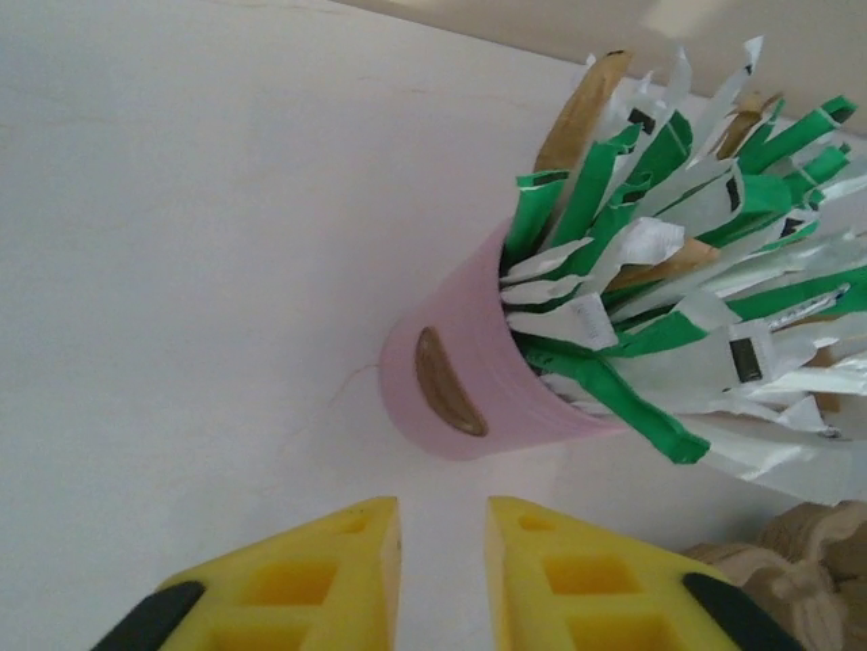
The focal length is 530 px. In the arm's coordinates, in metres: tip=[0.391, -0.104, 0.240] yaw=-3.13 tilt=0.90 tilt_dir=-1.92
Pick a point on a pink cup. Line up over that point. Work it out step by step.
Pink cup: pixel (512, 412)
Going straight down, the gripper lands at: (278, 532)
Error right in the image ≈ 0.073 m
Error up in the image ≈ 0.045 m
Image right, in the arm's axes = (cos(yaw), sin(yaw)) = (cos(-3.13), sin(-3.13)) = (-1.000, -0.012)
Image up, in the arm's axes = (-sin(yaw), cos(yaw)) = (0.012, -1.000)
Move = error right × image right + error up × image up = 0.073 × (-1.000, -0.012) + 0.045 × (0.012, -1.000) = (-0.072, -0.046) m
New position = tip + move = (0.391, -0.104) + (-0.072, -0.046) = (0.319, -0.150) m
Length of the move = √((-0.072)² + (-0.046)²) = 0.085 m
Lined up before the move (within 0.02 m)? 0.085 ≥ 0.02, so no
